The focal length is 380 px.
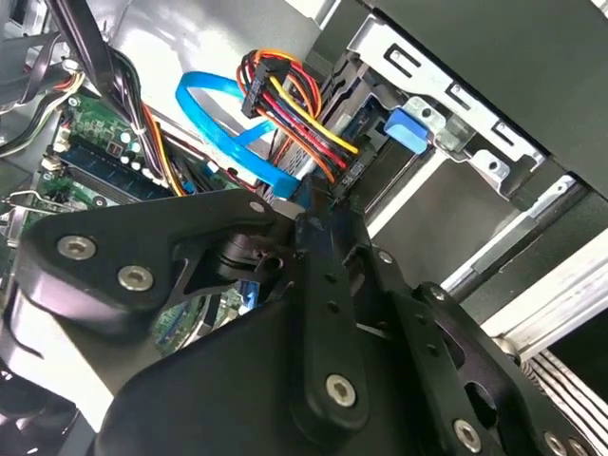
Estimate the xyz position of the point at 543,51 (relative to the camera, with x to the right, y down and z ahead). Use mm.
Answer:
(73, -53, 113)

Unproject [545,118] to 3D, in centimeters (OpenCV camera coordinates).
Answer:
(8.0, -3.6, 12.3)

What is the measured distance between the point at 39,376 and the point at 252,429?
0.159 feet

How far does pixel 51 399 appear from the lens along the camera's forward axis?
0.314 m

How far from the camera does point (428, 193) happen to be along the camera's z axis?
257 millimetres

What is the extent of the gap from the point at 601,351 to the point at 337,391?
0.753 m

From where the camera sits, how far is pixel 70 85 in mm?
251

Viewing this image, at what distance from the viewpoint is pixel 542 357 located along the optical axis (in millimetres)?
506

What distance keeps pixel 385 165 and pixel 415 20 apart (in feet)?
0.192

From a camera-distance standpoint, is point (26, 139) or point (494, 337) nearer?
point (26, 139)

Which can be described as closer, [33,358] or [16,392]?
[33,358]

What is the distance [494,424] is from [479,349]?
1.8 centimetres

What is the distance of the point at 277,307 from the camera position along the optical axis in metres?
0.083

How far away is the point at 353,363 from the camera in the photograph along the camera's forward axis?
0.227 ft

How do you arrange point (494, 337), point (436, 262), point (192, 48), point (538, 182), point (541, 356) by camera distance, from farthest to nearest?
point (541, 356), point (494, 337), point (192, 48), point (436, 262), point (538, 182)

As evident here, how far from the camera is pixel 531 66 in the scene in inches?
4.52

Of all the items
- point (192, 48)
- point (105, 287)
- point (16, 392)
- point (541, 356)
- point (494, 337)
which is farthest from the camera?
point (541, 356)

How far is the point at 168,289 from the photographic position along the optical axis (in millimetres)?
71

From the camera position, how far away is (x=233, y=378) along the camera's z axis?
0.210 feet

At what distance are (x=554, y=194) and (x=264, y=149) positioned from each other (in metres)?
0.215

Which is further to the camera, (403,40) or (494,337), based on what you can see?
(494,337)

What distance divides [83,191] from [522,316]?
0.457 metres

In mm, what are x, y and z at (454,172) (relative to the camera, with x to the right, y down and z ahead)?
(97, -34, 239)
